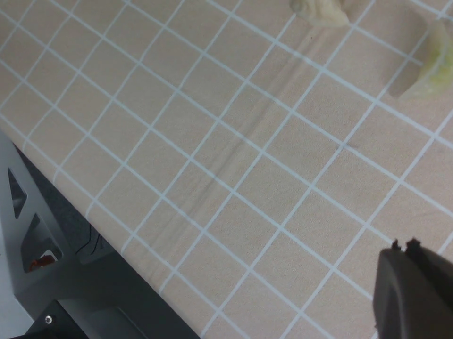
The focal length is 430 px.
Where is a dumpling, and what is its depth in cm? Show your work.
Location: (330, 18)
Edges: (296, 13), (345, 13)
Apparent span = 345 - 296 = 49 px
Actual span: about 4.0 cm
Distance = focal length * actual span / apparent span = 430 * 4.0 / 49 = 35.1 cm
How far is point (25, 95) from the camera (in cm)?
42.7
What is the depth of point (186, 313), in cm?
34.3
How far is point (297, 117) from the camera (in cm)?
34.3
